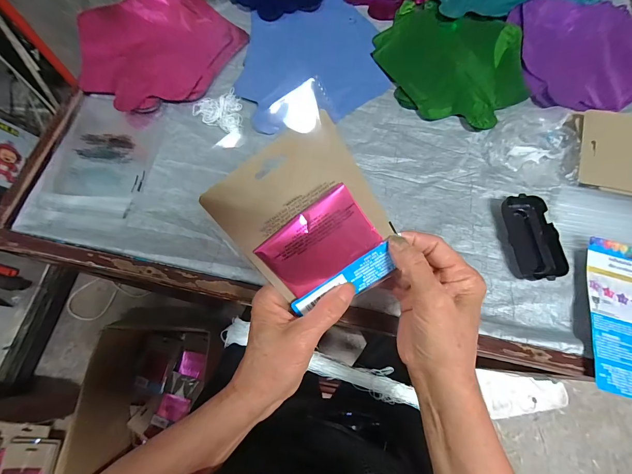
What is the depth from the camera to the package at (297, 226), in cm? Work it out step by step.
Opposite edges: (259, 151), (364, 291)
True size across the line of sight ~ 14.5 cm
Size in the image = sqrt((364 - 259)**2 + (291 - 151)**2) = 175 px
Focal length ~ 310 px
Distance = focal length * true size / size in the image = 310 * 14.5 / 175 = 25.7 cm
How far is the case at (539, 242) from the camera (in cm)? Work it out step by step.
Opposite edges: (521, 193), (549, 280)
True size across the line of sight ~ 11.7 cm
Size in the image = sqrt((549 - 521)**2 + (280 - 193)**2) = 91 px
Distance = focal length * true size / size in the image = 310 * 11.7 / 91 = 39.9 cm
